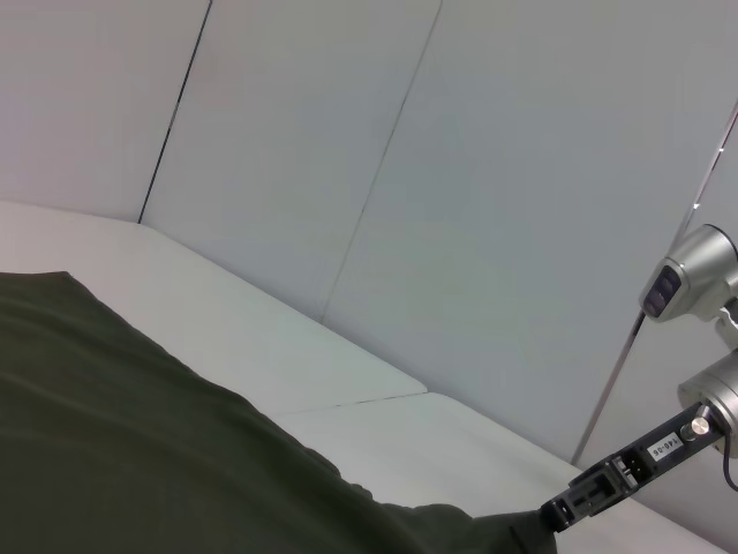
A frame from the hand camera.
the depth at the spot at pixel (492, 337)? The distance from the camera to the spot at pixel (492, 337) is 841 mm.
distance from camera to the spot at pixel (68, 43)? The camera sees the spot at pixel (68, 43) at a depth of 912 mm.
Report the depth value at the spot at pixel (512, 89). Looking through the camera, the spot at pixel (512, 89) is about 846 mm away.
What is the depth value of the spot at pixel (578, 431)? The camera depth at the spot at pixel (578, 431) is 784 mm.
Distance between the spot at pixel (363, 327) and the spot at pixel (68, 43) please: The spot at pixel (68, 43) lies at a distance from the spot at pixel (363, 327) of about 528 mm.
